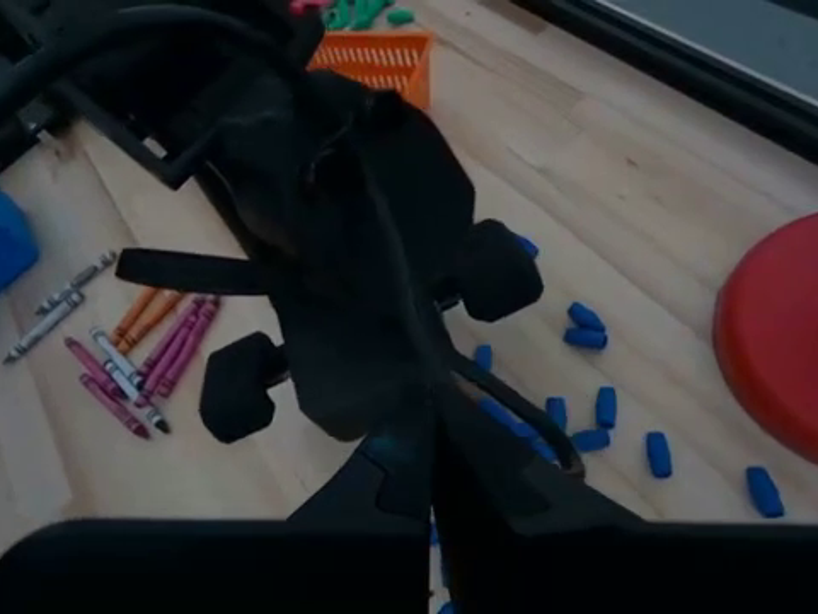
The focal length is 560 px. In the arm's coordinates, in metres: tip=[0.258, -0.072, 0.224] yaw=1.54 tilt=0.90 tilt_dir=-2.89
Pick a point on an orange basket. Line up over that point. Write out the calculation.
Orange basket: pixel (380, 58)
Going straight down, the gripper lands at: (530, 535)
Error right in the image ≈ -0.068 m
Error up in the image ≈ 0.352 m
Image right, in the arm's axes = (cos(yaw), sin(yaw)) = (cos(1.54), sin(1.54)) = (0.031, 1.000)
Image up, in the arm's axes = (-sin(yaw), cos(yaw)) = (-1.000, 0.031)
Move = error right × image right + error up × image up = -0.068 × (0.031, 1.000) + 0.352 × (-1.000, 0.031) = (-0.354, -0.057) m
New position = tip + move = (0.258, -0.072) + (-0.354, -0.057) = (-0.096, -0.129) m
Length of the move = √((-0.354)² + (-0.057)²) = 0.359 m
Already lined up (within 0.02 m)? 0.359 ≥ 0.02, so no
